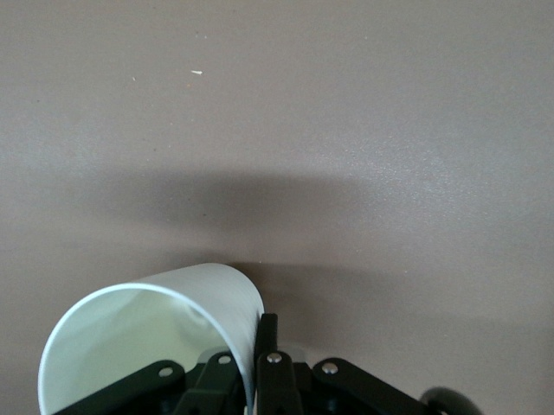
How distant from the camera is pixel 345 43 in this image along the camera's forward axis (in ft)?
0.60

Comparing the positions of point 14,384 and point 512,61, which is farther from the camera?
point 14,384

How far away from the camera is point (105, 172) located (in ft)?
0.67

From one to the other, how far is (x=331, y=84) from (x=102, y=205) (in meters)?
0.15

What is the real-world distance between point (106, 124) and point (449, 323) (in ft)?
0.76

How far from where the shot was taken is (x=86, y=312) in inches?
5.24

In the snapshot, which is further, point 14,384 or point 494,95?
point 14,384

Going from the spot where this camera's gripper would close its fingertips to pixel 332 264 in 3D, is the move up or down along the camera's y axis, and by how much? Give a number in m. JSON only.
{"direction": "up", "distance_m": 0.028}

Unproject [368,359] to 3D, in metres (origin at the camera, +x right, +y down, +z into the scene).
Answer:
(0.051, 0.086, 0.189)

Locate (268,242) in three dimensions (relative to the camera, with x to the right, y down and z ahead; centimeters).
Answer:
(-0.6, 1.9, 19.4)

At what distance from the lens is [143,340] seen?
0.17m

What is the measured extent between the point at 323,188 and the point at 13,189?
197mm

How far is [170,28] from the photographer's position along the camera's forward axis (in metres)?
0.20

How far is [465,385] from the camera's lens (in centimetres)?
18.3

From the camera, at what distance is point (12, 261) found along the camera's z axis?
0.705 ft

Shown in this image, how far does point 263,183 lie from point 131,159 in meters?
0.08

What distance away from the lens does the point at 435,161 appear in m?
0.18

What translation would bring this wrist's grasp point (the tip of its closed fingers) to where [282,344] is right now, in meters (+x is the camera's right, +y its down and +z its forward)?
(0.013, 0.020, 0.032)

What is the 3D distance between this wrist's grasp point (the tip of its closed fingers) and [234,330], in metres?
0.04

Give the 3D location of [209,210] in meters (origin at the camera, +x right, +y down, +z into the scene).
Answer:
(-0.041, 0.001, 0.198)

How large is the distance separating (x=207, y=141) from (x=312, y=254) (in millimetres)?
90

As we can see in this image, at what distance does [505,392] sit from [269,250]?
15.0 cm

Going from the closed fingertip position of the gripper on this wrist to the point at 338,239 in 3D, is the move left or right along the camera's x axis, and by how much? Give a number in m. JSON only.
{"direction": "right", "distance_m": 0.044}

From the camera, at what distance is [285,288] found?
19.5cm
